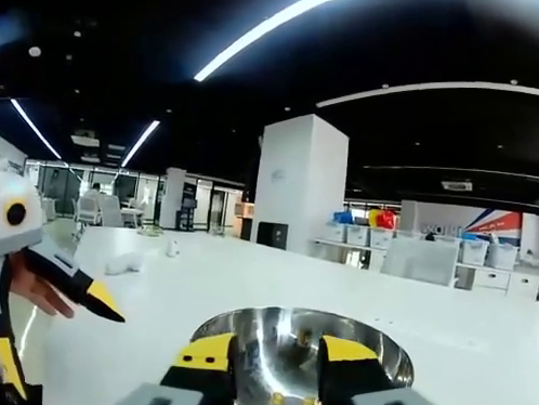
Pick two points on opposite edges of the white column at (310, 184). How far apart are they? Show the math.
Real size ≈ 138.5 cm
Edge pixels: (258, 178), (344, 188)
Apparent size = √((344 - 258)² + (188 - 178)²) = 87 px
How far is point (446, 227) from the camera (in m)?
6.253
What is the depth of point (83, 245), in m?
0.710
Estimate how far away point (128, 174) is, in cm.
559.8
